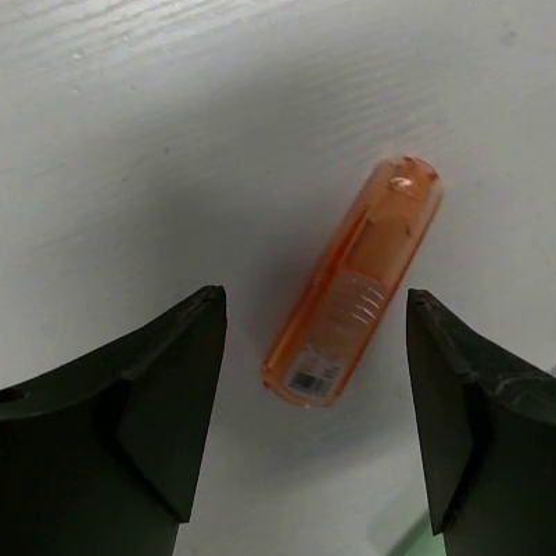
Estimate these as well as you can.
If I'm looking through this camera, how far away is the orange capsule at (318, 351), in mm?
166

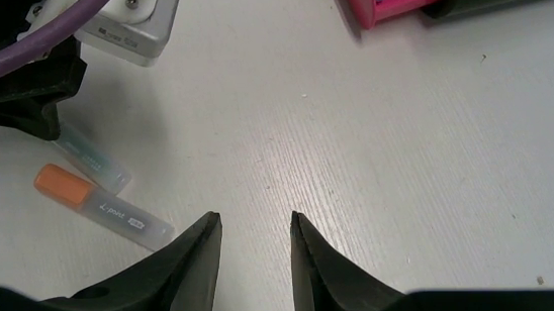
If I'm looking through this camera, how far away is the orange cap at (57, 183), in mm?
307

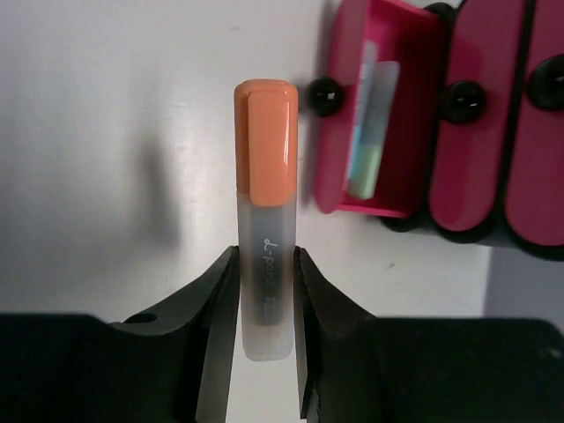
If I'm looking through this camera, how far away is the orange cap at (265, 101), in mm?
116

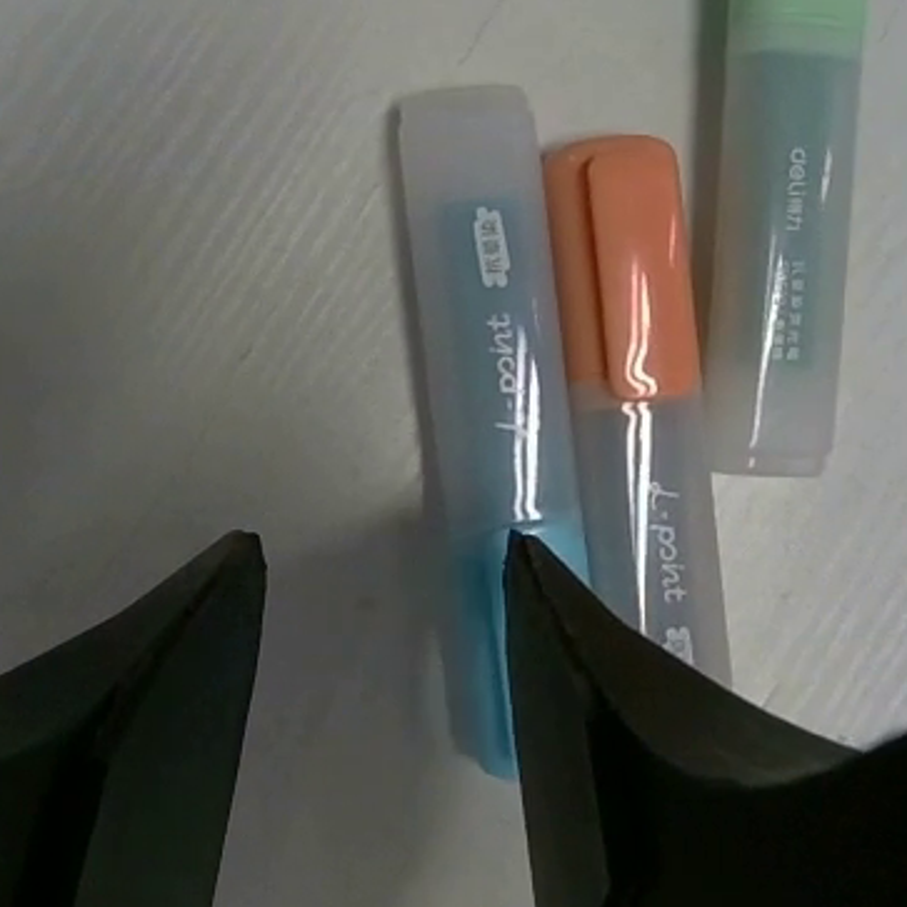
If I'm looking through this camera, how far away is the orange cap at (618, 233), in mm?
161

